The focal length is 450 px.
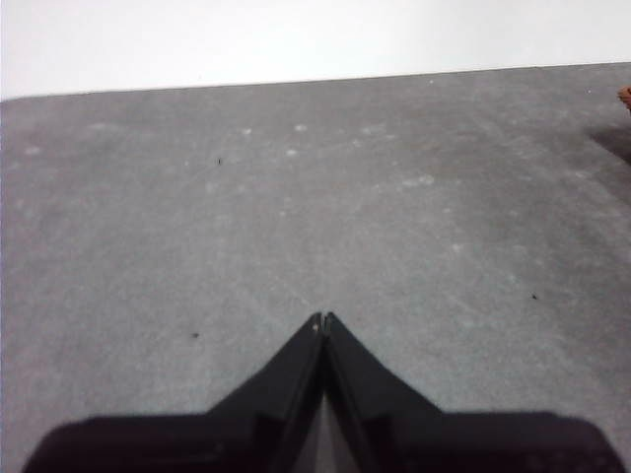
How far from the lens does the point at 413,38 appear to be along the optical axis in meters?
0.702

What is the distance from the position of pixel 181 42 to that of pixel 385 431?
0.717 metres

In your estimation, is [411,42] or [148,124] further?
[411,42]

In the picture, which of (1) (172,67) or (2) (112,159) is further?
(1) (172,67)

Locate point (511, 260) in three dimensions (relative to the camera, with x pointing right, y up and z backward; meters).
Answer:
(0.139, -0.017, -0.331)

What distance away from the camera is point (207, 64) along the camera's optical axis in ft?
2.259

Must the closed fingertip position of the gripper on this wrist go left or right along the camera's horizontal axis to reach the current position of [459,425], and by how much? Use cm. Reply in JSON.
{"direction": "right", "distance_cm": 1.7}

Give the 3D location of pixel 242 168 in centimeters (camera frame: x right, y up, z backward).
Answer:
(-8.4, 7.2, -46.7)

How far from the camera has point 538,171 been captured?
443 millimetres

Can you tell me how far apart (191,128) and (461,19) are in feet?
1.470

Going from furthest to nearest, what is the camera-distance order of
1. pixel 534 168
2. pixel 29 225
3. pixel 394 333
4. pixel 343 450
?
1. pixel 534 168
2. pixel 29 225
3. pixel 394 333
4. pixel 343 450

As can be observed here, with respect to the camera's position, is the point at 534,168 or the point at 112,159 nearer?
the point at 534,168

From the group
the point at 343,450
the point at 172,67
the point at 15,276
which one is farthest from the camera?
the point at 172,67

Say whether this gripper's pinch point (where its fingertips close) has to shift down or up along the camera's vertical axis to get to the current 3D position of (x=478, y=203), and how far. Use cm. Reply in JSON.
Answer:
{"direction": "up", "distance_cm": 5.7}

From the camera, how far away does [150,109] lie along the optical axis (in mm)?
621

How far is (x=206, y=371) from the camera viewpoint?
0.255 meters

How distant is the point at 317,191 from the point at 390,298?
0.513 ft

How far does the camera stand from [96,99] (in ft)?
2.171

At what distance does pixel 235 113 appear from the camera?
0.603m

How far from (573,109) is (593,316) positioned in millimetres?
398

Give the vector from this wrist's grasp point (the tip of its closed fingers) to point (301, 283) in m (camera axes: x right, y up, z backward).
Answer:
(-0.015, -0.006, -0.182)

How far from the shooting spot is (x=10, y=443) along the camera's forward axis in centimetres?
22.0

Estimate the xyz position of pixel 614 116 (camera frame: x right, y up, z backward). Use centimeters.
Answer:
(36.2, 14.9, -55.7)

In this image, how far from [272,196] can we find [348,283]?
141 mm

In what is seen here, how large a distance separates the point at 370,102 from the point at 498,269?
373mm

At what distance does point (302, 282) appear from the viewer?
0.316 meters

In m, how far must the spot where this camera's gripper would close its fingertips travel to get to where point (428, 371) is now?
0.142
